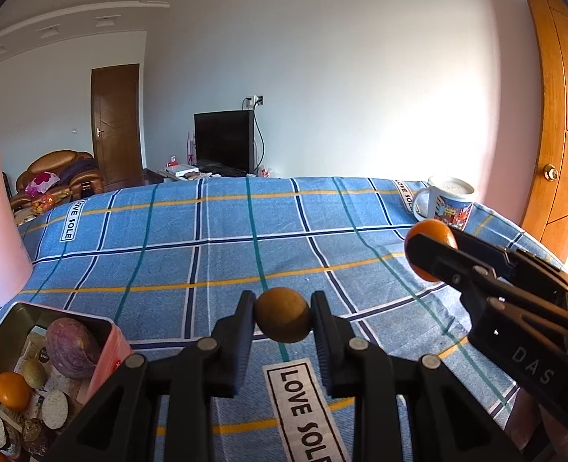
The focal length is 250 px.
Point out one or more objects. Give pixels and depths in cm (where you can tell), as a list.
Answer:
- pink tin box (107, 362): 10.7 cm
- small round brownish fruit (283, 314): 10.4 cm
- smooth purple-streaked egg-shaped fruit (71, 348)
- counter (226, 251): 30.7 cm

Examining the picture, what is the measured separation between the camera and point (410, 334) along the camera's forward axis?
7.44 inches

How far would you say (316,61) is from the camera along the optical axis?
117.5 centimetres

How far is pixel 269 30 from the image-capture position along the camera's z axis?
4.193ft

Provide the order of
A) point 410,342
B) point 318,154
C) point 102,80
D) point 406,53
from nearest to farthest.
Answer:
point 410,342 < point 406,53 < point 318,154 < point 102,80

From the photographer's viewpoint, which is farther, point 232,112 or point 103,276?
point 232,112

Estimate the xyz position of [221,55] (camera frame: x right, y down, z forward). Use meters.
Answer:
(-0.537, -1.527, 1.665)

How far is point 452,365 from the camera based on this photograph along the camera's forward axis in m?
0.150

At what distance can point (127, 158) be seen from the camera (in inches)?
136.63

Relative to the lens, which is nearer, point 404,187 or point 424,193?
point 424,193

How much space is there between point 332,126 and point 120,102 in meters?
3.811

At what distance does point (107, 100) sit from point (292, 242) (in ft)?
14.374

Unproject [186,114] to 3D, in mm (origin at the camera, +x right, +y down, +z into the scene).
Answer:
(-1086, -1299, 2330)

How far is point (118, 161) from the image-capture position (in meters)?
3.371

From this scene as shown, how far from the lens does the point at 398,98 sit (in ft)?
3.174

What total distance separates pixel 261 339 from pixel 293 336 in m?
0.097

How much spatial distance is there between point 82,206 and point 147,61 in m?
4.140

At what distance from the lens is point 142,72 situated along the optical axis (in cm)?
300.0
